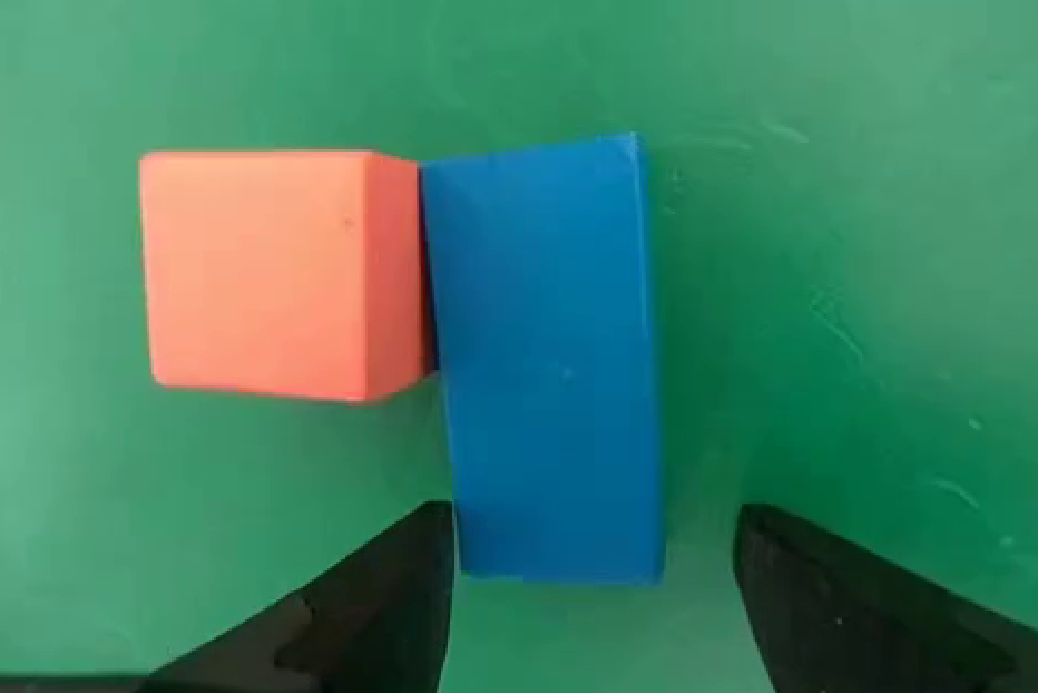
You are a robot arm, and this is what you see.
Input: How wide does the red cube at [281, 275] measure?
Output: 3.4 centimetres
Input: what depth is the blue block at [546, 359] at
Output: 9.2 centimetres
